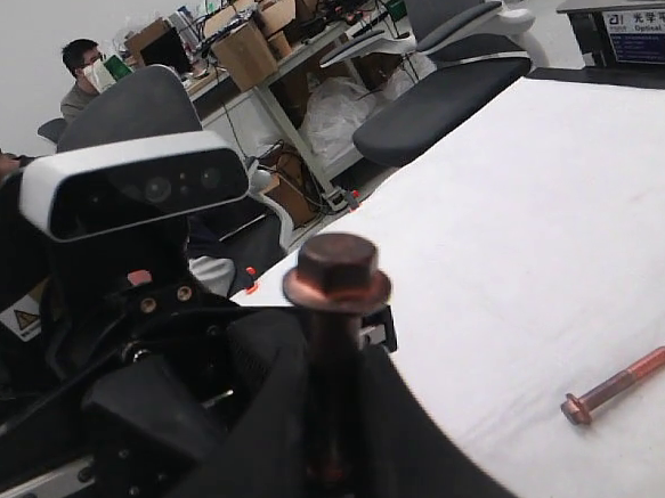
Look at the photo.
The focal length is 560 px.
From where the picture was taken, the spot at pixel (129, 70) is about 2.9 m away.
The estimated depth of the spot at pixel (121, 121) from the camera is 1.5 m.
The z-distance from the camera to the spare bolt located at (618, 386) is 0.3 m.
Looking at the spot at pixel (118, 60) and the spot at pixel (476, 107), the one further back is the spot at pixel (118, 60).
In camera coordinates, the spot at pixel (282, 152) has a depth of 2.4 m.
